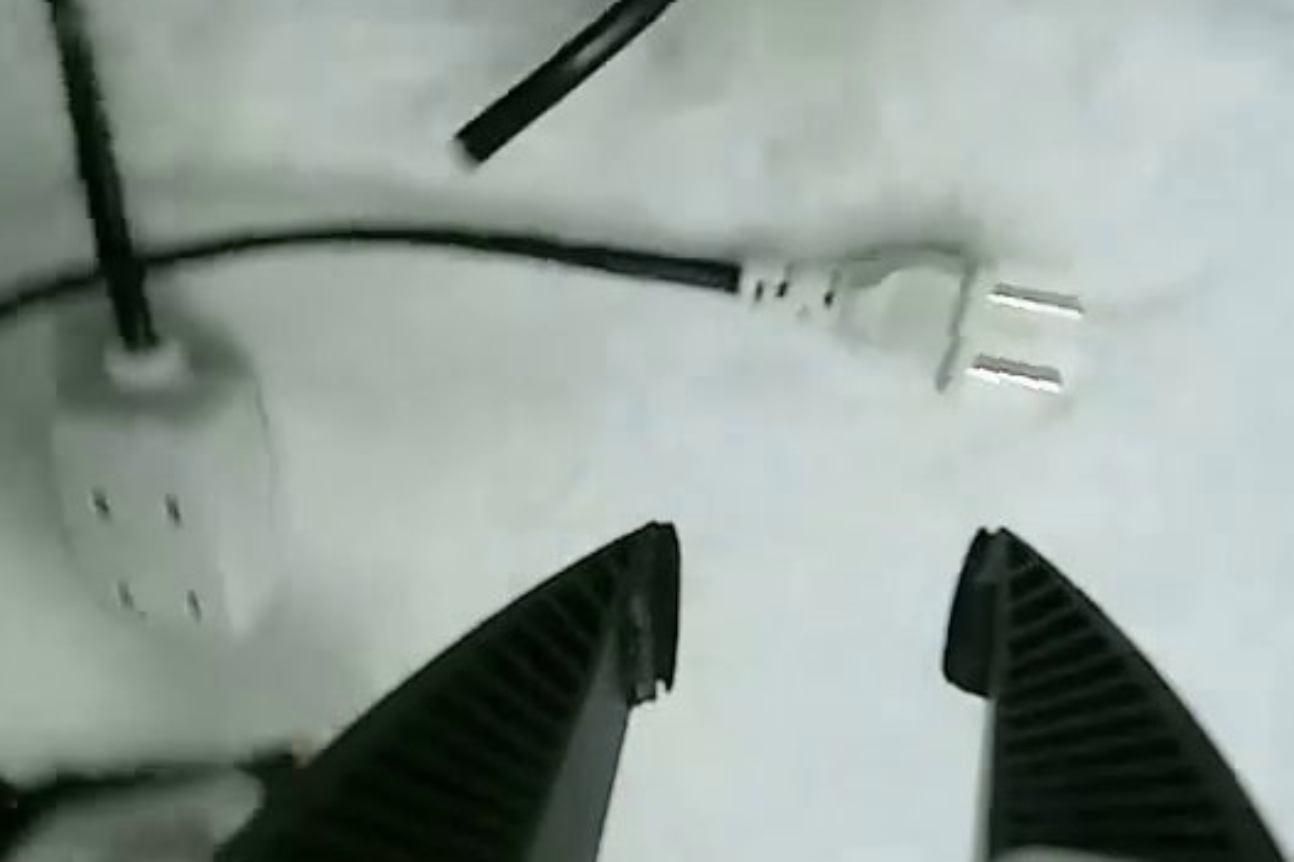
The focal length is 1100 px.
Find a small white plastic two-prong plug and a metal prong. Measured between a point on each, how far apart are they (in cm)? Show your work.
Small white plastic two-prong plug: pixel (934, 310), depth ≈ 18.1 cm
Metal prong: pixel (988, 367), depth ≈ 18.5 cm
Gap in the image plane ≈ 1.3 cm
Depth gap = 18.5 - 18.1 = 0.4 cm
Straight-line distance = √(gap in the image plane² + depth gap²) = √(1.3² + 0.4²) = 1.4 cm
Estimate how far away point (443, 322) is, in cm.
18.3
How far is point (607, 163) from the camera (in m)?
0.171
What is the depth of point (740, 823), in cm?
23.3
